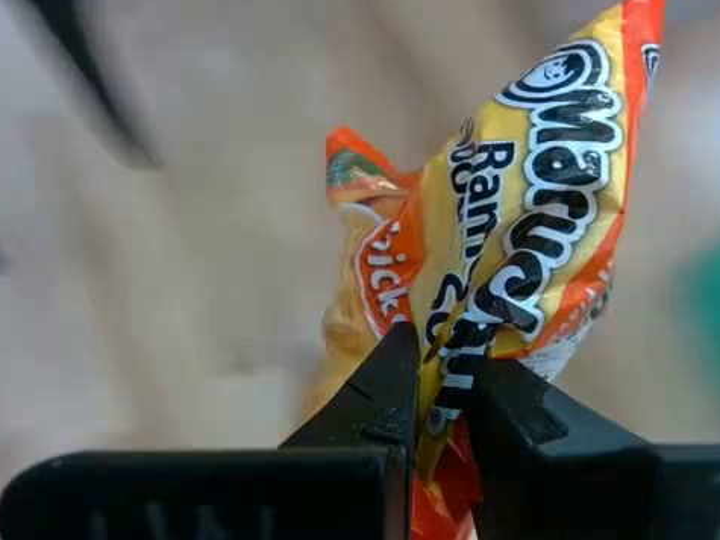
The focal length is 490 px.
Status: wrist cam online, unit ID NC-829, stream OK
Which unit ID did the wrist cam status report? The reported unit ID is NC-829.
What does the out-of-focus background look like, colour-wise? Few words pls Blurry pale beige
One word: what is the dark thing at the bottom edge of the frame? Gripper
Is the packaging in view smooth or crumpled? Crumpled and pinched
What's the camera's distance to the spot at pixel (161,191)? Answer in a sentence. By my estimate, the spot at pixel (161,191) is 9.1 inches from the camera.
